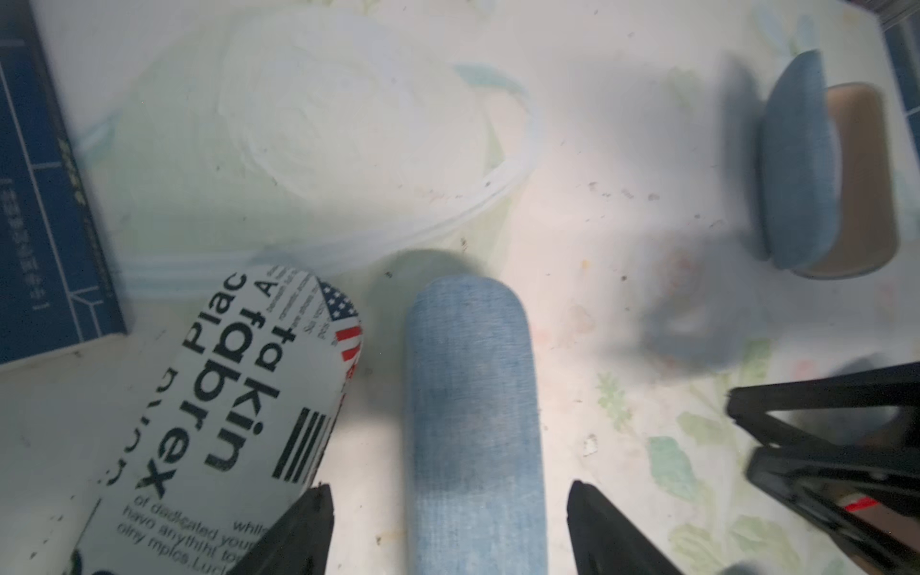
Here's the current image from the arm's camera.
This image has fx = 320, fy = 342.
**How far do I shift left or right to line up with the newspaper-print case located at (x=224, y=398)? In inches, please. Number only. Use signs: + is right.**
-3.0

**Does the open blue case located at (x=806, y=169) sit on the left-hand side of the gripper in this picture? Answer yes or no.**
no

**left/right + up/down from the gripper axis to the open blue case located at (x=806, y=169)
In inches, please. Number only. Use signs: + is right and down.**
10.0, -2.6

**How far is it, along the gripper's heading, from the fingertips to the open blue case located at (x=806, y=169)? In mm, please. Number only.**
184

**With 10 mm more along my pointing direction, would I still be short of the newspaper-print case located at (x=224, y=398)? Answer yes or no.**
yes

